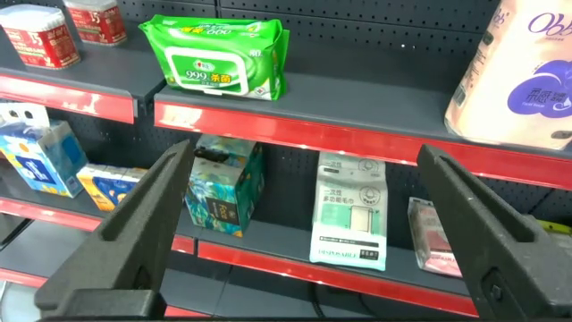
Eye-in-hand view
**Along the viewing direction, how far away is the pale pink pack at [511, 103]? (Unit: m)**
0.349 metres

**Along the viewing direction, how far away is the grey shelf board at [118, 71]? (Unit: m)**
0.469 metres

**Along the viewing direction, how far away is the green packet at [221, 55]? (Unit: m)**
0.377 metres

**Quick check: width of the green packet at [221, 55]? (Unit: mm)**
101 millimetres

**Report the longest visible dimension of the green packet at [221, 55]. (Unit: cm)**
17.4 centimetres

